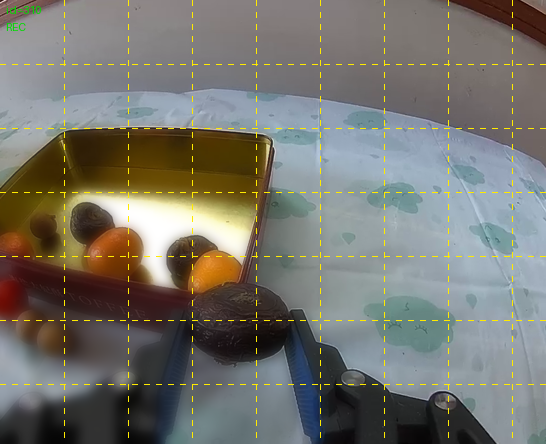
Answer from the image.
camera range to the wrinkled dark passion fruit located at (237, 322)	0.10 m
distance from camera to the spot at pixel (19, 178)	0.23 m
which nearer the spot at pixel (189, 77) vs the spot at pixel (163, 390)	The spot at pixel (163, 390)
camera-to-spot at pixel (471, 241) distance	0.27 m
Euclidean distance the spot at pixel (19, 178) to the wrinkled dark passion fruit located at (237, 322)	0.27 m
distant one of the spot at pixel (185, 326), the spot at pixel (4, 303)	The spot at pixel (4, 303)
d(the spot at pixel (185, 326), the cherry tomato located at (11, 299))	0.16 m
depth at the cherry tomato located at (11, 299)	0.16 m
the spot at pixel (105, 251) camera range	0.19 m
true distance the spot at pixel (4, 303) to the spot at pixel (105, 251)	0.09 m
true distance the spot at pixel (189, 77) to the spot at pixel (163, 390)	0.65 m
